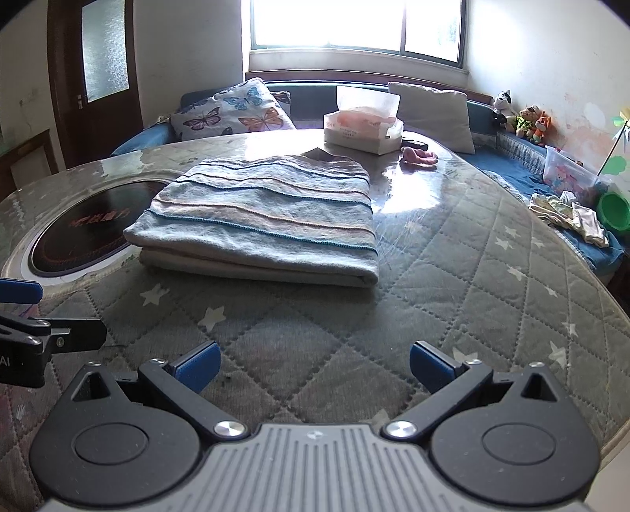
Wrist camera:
Distance of the spot at pixel (292, 30) from the lens, in meters?
1.923 m
Please identify which of the striped garment located at (267, 220) and the spot at pixel (361, 131) is nearest the camera.
the striped garment located at (267, 220)
what is distance of the spot at pixel (328, 208) to the camera
[meters]
0.258 m
Find the quilted table. Give the pixel, then the depth in meters.
(452, 275), 0.221 m
